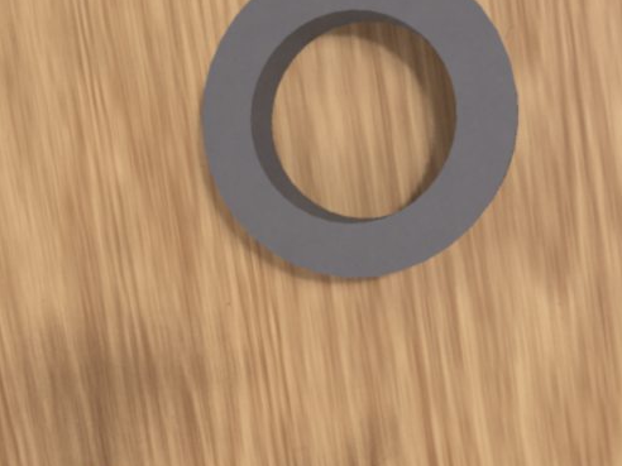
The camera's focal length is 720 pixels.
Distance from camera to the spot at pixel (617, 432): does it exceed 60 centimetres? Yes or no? no
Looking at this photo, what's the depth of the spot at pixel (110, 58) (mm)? 312 millimetres from the camera.
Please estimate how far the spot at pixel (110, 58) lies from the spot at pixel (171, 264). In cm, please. I get 9.3 centimetres.
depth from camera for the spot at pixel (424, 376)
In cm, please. Around 28.7 centimetres.
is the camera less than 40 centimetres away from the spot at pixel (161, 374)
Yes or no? yes
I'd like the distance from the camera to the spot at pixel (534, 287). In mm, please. The depth is 271 millimetres.
